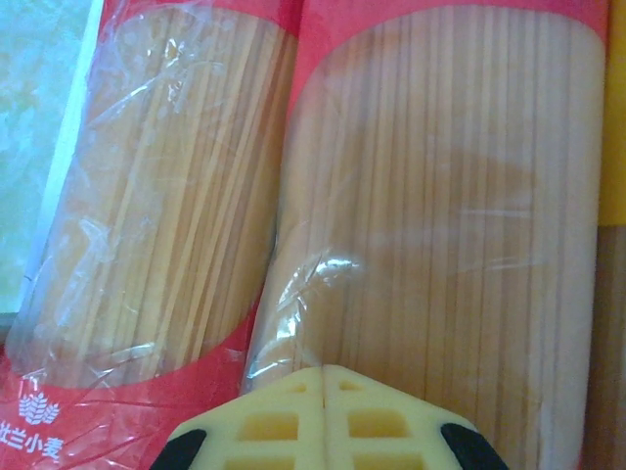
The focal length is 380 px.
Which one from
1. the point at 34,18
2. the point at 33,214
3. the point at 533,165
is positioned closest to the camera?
the point at 533,165

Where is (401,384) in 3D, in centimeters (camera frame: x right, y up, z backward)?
(2.0, -3.5, -8.9)

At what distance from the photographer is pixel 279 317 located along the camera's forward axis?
0.098 m

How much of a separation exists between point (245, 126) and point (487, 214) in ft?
0.223

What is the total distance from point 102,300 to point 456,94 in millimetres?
106

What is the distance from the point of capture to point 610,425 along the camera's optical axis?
0.085 m

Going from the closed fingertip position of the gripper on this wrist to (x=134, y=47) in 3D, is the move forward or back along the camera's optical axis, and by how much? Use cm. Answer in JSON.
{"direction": "forward", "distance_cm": 2.2}

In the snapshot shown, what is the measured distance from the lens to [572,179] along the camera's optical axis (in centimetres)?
8.7

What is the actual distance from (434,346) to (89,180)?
10.6 cm

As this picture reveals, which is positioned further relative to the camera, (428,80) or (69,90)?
(69,90)

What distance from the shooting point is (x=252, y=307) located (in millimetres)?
107

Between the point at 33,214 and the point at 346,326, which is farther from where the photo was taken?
the point at 33,214

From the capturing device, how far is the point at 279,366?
0.312 ft

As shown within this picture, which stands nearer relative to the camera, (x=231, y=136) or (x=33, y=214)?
(x=231, y=136)

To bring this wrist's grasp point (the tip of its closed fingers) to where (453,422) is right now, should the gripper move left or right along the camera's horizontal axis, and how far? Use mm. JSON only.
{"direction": "right", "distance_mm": 21}

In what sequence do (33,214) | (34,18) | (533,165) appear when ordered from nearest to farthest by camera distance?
(533,165), (33,214), (34,18)

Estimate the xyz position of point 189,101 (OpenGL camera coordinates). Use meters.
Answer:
(-0.036, 0.038, -0.108)

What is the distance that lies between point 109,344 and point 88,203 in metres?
0.041

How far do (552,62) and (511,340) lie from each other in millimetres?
66

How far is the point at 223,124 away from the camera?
0.107 metres

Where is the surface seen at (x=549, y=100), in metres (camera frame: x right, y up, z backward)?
(0.055, 0.032, -0.089)

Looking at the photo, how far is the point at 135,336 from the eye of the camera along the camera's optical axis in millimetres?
99

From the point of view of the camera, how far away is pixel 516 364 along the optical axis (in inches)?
3.31

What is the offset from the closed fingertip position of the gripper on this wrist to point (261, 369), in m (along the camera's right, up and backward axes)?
(-0.016, 0.002, -0.005)

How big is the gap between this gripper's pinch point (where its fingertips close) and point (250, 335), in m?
0.026

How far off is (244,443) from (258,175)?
7.0cm

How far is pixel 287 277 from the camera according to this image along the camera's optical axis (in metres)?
0.099
